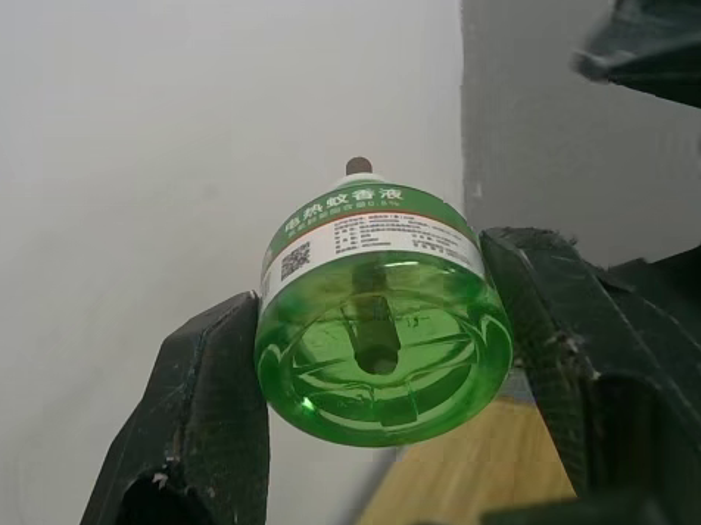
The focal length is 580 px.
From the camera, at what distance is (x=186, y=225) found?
10.87 inches

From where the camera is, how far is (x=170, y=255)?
0.269 m

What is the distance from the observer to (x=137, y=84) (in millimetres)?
232

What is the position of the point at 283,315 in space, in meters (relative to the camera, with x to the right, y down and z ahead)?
(-0.011, 0.008, 0.093)

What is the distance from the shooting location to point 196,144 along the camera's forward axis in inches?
10.79

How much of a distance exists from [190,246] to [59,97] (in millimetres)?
100

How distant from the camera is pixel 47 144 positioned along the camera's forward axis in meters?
0.197

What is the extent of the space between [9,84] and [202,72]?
4.07 inches

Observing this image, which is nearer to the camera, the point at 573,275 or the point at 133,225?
the point at 573,275

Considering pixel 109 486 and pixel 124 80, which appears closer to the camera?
pixel 109 486

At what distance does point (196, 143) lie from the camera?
0.899 feet

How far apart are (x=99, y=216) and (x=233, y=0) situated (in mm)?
133

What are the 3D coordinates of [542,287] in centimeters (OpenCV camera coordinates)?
(2.5, 0.3, 7.7)

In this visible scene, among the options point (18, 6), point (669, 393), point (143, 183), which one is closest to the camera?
point (669, 393)

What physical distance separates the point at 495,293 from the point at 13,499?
0.656 feet

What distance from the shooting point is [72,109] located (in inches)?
8.06

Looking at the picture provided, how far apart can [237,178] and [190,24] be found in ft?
0.276

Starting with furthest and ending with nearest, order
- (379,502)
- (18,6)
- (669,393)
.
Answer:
(379,502) → (18,6) → (669,393)

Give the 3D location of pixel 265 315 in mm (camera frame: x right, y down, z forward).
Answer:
(-14, 9, 95)

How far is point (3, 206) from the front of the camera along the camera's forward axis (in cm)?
18.5

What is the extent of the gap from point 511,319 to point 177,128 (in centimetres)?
20.9

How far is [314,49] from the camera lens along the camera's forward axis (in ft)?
1.219

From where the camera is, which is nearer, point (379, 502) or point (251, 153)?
point (251, 153)
